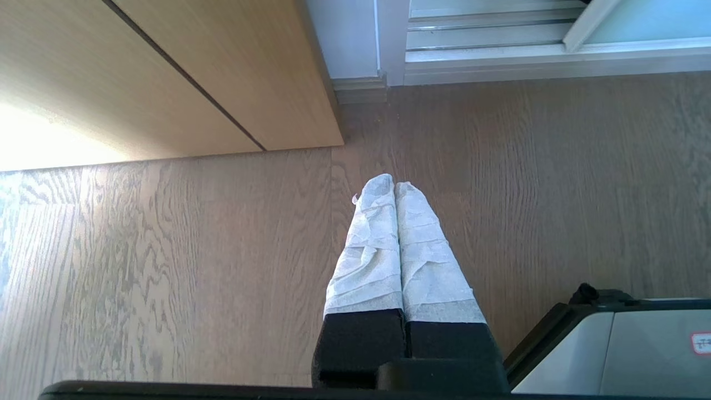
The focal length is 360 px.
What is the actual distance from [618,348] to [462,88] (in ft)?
1.708

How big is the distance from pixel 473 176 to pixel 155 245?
63.2 centimetres

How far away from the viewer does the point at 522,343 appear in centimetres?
47.4

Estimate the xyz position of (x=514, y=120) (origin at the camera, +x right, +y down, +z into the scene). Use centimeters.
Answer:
(31.5, -16.9, 71.4)

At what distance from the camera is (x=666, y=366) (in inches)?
15.57

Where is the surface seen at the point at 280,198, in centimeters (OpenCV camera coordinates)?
(-14.5, -1.5, 71.6)

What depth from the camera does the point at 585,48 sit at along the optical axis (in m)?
0.650

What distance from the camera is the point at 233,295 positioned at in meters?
0.683

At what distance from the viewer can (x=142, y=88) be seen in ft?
1.512

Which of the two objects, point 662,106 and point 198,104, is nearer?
point 198,104

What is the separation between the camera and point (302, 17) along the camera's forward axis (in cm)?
36.3

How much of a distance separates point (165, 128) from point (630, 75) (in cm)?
86.6

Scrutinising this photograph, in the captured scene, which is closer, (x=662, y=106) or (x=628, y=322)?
(x=628, y=322)

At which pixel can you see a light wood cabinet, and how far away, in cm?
(183, 72), 43.2 cm

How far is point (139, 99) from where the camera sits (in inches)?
19.25

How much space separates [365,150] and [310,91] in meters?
0.249

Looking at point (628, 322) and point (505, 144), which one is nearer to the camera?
point (628, 322)

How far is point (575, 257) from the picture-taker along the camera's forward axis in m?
0.663
